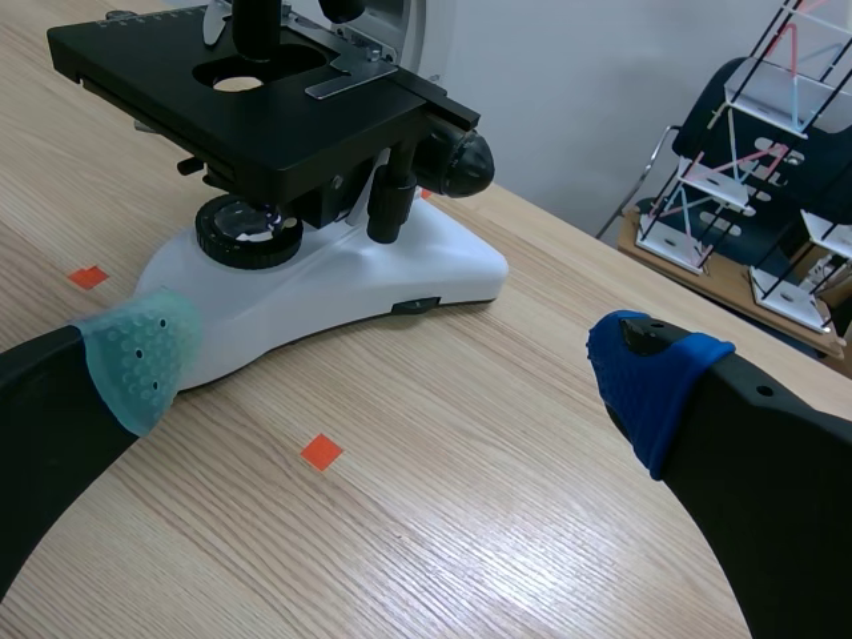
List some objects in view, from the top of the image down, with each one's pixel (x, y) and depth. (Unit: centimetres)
1. dark blue chair: [816, 177]; 113.9 cm
2. orange square sticker: [85, 278]; 37.0 cm
3. orange square sticker: [321, 451]; 33.0 cm

